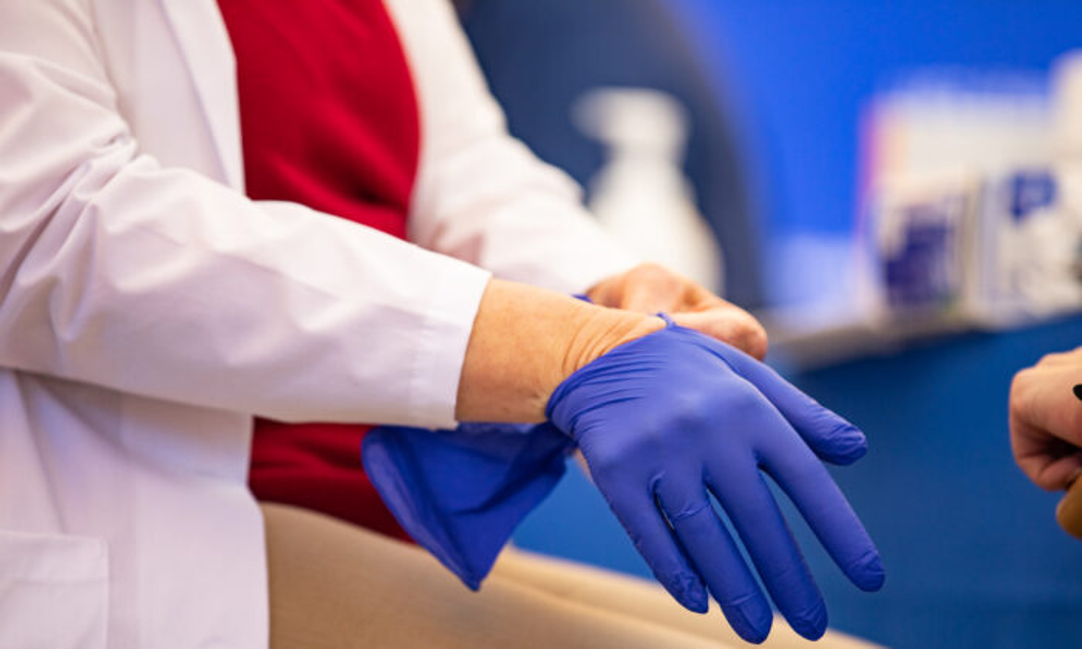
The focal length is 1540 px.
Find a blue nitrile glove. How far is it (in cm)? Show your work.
Position in the image: (717, 448)
Endpoints: (603, 356), (863, 587)
Size in the image = √((863 - 603)² + (587 - 356)²) = 348 px
True size ≈ 17.0 cm
Depth = focal length · true size / size in the image = 1540 · 17.0 / 348 = 75.2 cm
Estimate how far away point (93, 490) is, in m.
0.816
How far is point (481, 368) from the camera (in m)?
0.794
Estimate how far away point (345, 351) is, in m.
0.789
